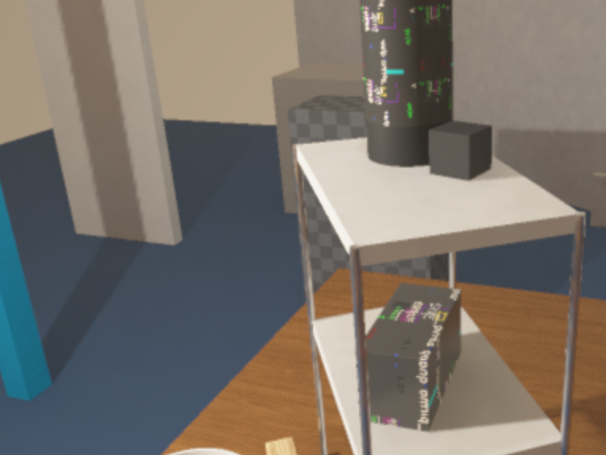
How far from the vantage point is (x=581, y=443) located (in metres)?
0.904

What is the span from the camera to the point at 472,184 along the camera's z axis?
1.926 feet

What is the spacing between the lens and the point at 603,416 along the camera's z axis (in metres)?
0.947

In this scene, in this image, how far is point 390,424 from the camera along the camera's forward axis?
63.3cm

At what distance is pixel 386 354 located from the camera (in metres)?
0.605

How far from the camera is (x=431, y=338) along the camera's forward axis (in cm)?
61.9

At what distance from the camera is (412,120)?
24.76 inches

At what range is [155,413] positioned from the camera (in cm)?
229.6
